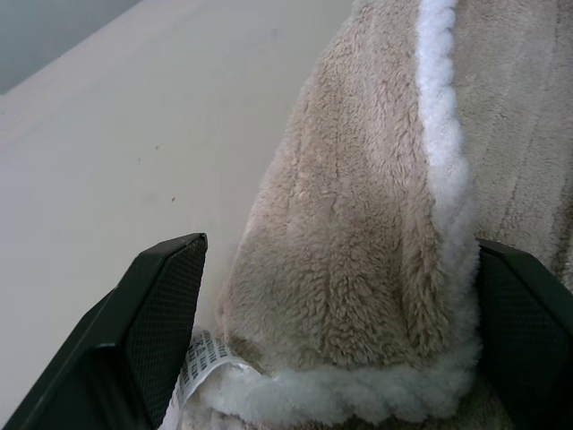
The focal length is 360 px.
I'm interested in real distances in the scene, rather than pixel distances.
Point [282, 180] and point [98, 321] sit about 6.3 centimeters from each other.
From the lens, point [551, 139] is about 10.2 centimeters away.
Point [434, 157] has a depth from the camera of 8.5 centimeters.
